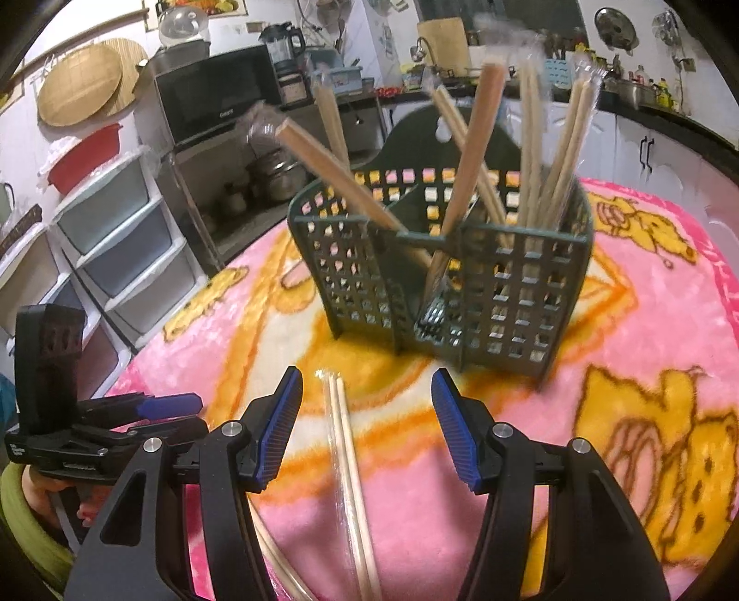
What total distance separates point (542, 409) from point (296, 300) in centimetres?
24.9

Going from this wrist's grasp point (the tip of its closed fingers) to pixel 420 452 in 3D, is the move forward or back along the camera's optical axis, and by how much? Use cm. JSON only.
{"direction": "forward", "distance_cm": 2.2}

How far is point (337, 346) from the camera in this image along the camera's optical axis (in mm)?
233

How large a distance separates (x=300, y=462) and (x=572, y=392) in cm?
18.7

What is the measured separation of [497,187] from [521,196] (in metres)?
0.038

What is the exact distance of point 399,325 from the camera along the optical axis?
7.73 inches

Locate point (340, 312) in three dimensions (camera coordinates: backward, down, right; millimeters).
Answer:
(-227, 7, -21)

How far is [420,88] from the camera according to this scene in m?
1.200

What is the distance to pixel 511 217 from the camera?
174mm

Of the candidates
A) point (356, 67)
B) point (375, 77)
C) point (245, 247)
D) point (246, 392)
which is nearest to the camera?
point (246, 392)

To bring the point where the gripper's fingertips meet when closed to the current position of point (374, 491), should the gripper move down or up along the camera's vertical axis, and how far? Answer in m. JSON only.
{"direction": "down", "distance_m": 0.072}

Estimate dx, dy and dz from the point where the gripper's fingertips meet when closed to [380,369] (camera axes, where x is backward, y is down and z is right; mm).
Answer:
(-77, 11, 9)

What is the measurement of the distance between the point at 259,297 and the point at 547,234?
29.9cm

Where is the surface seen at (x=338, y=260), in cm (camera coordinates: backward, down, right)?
(-18.5, -2.9, -1.9)

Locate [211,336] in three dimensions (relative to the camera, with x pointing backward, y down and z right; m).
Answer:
(-0.286, 0.036, -0.175)

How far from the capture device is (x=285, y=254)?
0.385 meters

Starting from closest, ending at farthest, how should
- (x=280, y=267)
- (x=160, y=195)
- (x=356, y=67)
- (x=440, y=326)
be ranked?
1. (x=440, y=326)
2. (x=280, y=267)
3. (x=160, y=195)
4. (x=356, y=67)

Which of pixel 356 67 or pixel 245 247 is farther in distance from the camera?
pixel 356 67

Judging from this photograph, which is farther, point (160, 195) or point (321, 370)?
point (160, 195)

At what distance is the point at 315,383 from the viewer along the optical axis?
0.209 m

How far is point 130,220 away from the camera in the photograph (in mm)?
552

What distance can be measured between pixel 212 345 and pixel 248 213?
3.010 feet

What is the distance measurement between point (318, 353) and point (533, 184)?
0.200 meters

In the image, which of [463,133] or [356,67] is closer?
[463,133]

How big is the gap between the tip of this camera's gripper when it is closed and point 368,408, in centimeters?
6.4

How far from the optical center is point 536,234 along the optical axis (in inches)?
4.18

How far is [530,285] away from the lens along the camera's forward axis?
0.124m
